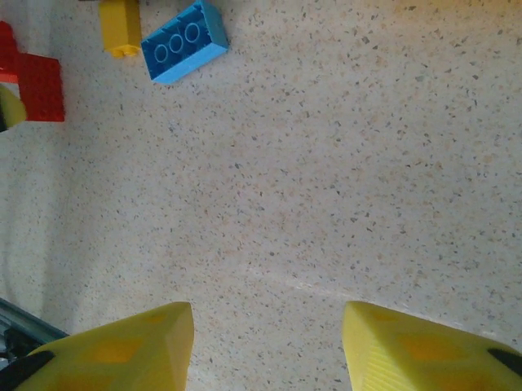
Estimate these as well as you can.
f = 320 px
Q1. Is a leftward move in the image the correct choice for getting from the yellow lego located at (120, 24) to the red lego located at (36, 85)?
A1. Yes.

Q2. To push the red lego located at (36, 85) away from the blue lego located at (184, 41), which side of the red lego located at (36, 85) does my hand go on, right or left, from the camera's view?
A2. Right.

